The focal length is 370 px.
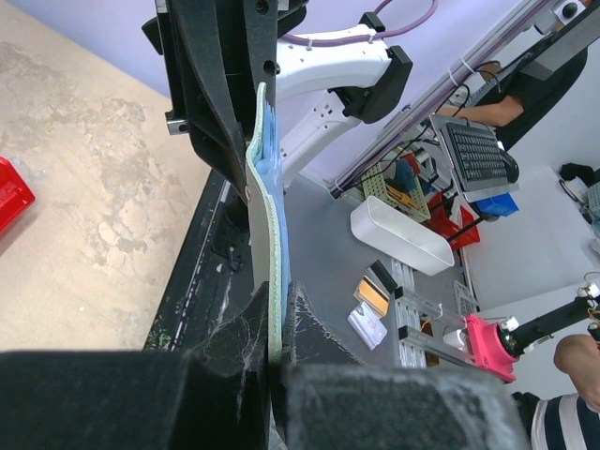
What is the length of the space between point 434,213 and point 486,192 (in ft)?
7.602

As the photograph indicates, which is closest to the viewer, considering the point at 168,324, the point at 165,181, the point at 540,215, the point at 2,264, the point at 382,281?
the point at 2,264

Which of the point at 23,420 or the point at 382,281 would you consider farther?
the point at 382,281

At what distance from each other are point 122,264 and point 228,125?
1.478 feet

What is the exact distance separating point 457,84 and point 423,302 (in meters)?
0.550

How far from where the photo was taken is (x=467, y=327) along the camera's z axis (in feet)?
3.393

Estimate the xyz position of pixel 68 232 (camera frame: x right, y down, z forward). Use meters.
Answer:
(-0.357, 0.007, 0.547)

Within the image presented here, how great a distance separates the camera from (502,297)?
2761mm

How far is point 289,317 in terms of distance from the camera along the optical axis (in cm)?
10.2

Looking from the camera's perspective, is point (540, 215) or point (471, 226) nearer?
point (471, 226)

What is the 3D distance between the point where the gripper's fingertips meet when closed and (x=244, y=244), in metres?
0.599

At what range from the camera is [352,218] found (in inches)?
39.32

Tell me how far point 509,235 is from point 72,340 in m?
3.162

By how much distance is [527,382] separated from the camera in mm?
2129

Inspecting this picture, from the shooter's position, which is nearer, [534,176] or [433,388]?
[433,388]

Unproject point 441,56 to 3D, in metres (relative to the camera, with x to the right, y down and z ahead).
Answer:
(0.295, -0.371, 0.783)

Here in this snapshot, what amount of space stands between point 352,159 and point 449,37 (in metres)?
0.360

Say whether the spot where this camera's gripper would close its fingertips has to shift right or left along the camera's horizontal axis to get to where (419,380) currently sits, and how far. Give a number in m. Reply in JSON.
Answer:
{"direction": "right", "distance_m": 0.018}

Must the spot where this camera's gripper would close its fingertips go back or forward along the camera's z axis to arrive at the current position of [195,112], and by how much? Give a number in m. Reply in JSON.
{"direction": "forward", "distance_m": 0.088}

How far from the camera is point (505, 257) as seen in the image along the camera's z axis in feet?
9.469

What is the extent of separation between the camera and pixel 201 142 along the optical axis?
250mm

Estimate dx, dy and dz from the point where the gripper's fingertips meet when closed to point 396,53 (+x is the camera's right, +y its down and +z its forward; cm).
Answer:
(12.4, -24.5, 31.0)

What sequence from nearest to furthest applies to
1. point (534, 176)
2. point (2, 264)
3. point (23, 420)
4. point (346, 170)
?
point (23, 420), point (2, 264), point (346, 170), point (534, 176)

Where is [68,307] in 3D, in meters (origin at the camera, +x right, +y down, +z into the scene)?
(-0.323, 0.109, 0.495)

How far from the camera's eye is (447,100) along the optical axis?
82.0cm

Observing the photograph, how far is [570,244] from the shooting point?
250.7 cm
